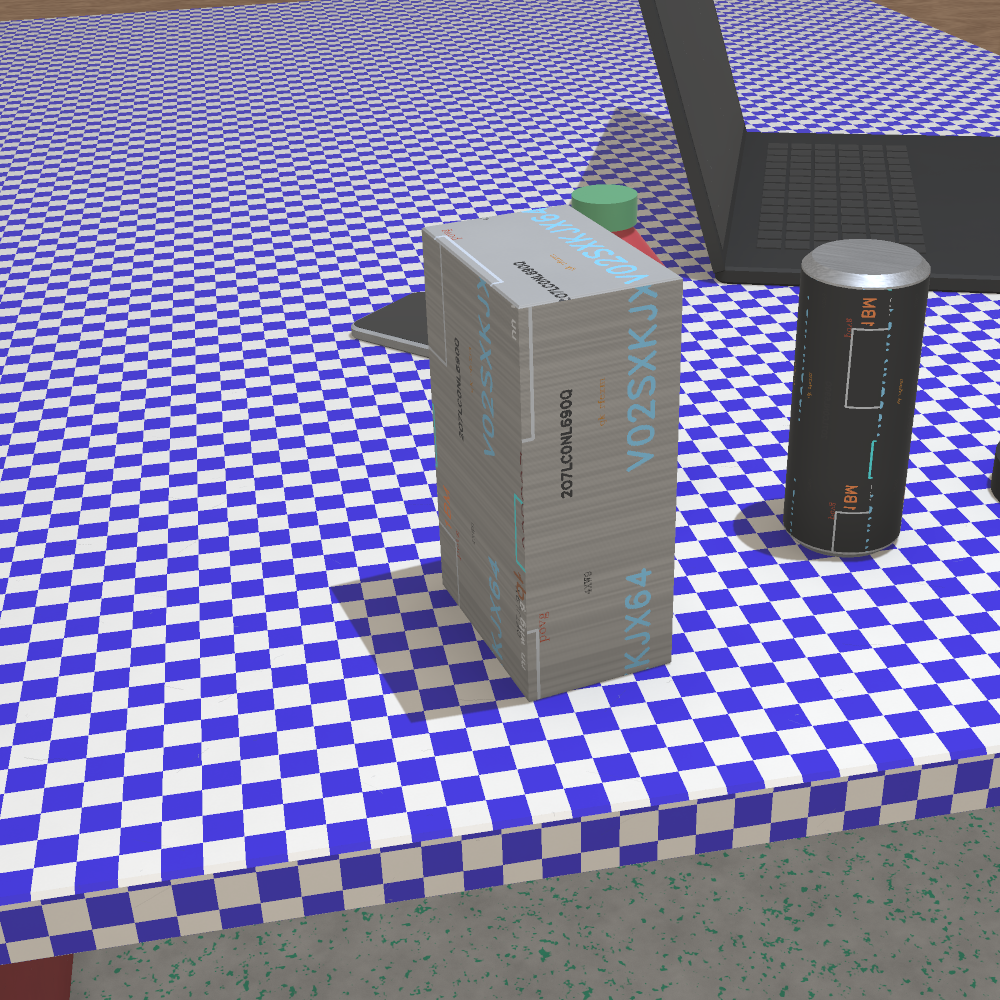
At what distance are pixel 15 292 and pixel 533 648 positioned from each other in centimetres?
58.8

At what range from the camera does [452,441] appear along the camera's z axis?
0.588 metres

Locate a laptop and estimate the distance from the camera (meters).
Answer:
(816, 175), 1.127 meters

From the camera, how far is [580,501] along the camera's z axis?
535 mm

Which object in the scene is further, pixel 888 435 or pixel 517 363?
pixel 888 435

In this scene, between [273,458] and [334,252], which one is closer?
[273,458]

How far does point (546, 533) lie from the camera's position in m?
0.535

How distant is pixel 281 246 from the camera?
105.9cm

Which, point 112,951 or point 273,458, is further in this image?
point 112,951

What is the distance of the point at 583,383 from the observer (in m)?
0.512

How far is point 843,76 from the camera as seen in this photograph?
146.6 cm

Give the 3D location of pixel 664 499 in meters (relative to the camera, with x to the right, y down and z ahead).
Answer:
(0.062, 0.000, 0.550)

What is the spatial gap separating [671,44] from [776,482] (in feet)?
1.137

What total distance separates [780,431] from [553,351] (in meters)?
0.298

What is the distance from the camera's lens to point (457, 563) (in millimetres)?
617

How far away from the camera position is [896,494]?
0.644 m

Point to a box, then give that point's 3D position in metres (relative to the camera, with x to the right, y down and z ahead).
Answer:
(555, 442), at (0.020, -0.020, 0.519)

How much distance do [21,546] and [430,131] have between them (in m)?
0.752

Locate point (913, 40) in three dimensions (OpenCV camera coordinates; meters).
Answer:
(0.456, -0.506, 1.604)
